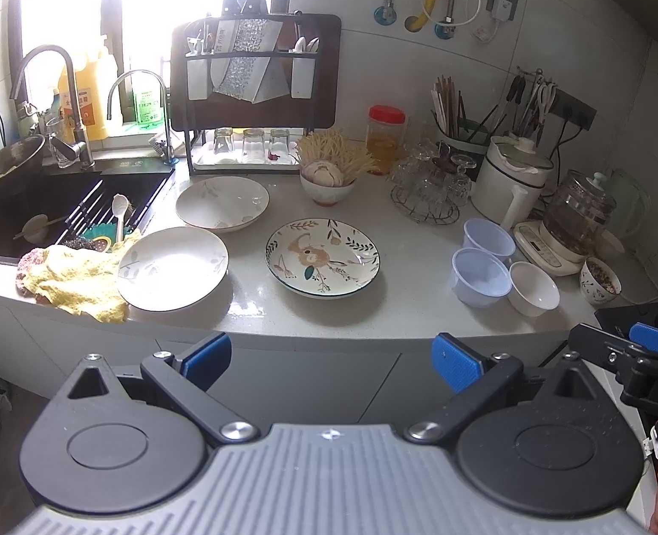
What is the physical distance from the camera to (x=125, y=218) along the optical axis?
0.669 metres

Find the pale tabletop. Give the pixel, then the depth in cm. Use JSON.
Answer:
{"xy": [257, 312], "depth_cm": 45.4}

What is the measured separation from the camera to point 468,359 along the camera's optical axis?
0.103 metres

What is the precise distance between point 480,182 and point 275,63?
55.7cm

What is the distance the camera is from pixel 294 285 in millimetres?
487

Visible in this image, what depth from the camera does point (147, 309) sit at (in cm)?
39.9

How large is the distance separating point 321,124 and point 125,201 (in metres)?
0.527

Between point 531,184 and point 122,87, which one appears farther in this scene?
point 122,87

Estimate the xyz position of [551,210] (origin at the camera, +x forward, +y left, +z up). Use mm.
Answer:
(615, -525, 132)

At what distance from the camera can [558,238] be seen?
59.3 centimetres

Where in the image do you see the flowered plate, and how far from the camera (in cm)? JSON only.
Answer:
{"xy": [322, 257], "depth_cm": 54.1}

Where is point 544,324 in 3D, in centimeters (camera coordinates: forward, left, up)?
(49.6, -40.4, -10.9)

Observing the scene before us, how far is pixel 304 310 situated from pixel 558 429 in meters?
0.428

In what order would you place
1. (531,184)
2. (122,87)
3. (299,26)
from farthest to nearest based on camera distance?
1. (122,87)
2. (531,184)
3. (299,26)

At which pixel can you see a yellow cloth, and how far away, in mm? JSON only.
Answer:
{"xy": [78, 284], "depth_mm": 417}

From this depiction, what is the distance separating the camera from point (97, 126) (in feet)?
2.301

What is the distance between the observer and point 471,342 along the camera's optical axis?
472 millimetres

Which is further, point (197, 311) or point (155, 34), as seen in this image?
point (155, 34)

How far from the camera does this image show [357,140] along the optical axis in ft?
2.762

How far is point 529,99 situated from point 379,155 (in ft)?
1.512
